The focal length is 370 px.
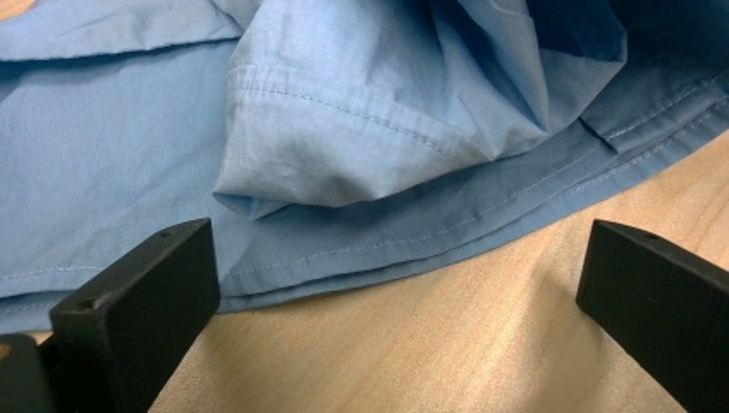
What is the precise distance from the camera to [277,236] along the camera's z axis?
102mm

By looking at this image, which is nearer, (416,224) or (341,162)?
(341,162)

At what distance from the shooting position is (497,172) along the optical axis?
0.363 feet

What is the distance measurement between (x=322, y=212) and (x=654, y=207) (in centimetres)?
9.6

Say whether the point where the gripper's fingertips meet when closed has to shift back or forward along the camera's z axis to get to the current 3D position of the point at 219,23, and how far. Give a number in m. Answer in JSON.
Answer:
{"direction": "forward", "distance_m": 0.022}

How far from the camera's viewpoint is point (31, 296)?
84 mm

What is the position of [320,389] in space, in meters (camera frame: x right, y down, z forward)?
(-0.010, 0.042, 0.086)

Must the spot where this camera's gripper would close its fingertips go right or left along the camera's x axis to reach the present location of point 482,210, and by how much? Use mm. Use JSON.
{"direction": "right", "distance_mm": 24}

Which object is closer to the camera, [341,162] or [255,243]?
[341,162]

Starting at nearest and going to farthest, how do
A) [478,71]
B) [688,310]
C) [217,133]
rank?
1. [688,310]
2. [478,71]
3. [217,133]

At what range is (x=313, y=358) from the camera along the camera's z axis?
3.50 inches

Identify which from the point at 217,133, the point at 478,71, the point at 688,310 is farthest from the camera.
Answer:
the point at 217,133

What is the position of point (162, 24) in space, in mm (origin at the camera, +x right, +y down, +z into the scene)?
(-69, -62, 127)

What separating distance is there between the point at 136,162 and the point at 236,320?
0.166 feet

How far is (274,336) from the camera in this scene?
9.1 centimetres

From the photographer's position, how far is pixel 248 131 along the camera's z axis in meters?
0.073

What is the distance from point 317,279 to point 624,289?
6.8cm

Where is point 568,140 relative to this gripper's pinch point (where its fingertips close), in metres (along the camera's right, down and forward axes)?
(0.054, -0.028, 0.003)

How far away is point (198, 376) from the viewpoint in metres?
0.087

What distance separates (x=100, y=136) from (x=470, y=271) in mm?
108

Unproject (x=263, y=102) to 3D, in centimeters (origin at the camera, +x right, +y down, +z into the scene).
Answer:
(-2.0, -2.0, 7.2)

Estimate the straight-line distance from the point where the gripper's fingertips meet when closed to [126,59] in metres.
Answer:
0.103

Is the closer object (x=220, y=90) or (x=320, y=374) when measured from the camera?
(x=320, y=374)

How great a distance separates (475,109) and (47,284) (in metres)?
0.104

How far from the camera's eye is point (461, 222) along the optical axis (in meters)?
0.104

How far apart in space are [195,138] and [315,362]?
69 millimetres

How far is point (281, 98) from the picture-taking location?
0.072 metres
